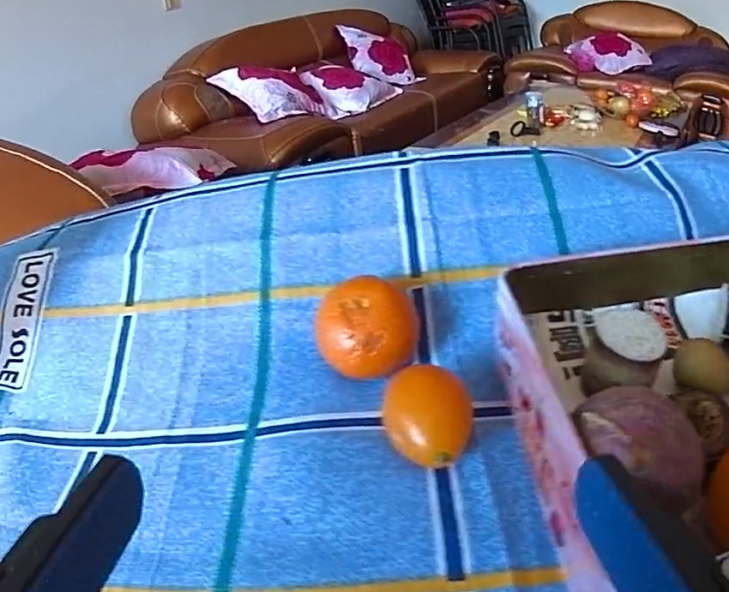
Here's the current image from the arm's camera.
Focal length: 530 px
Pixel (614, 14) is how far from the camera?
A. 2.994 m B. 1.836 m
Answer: A.
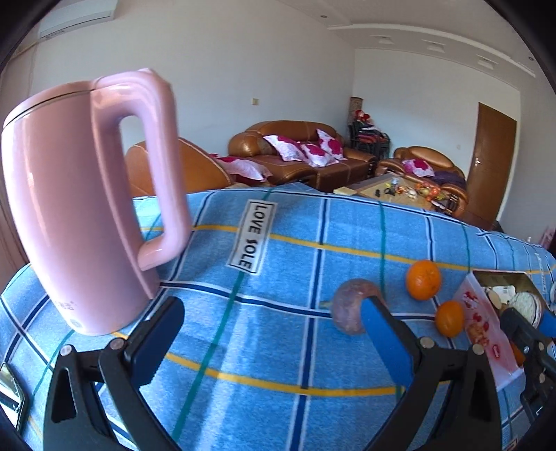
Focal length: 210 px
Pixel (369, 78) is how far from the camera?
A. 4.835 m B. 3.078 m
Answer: B.
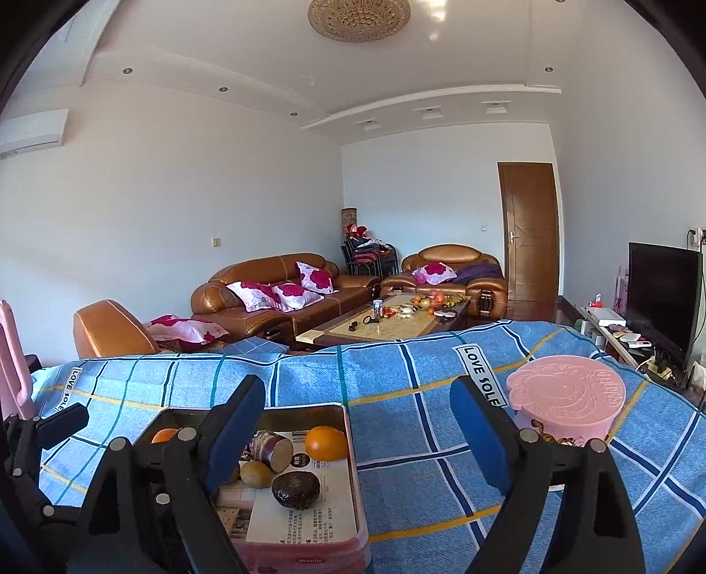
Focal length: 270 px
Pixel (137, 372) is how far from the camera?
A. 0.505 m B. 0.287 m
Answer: B.
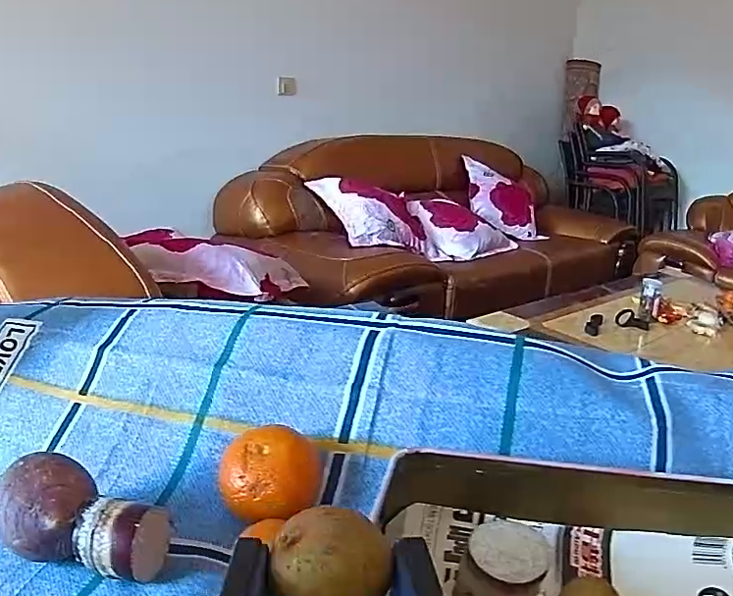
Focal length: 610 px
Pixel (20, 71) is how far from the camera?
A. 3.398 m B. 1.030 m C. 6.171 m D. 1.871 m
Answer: D.
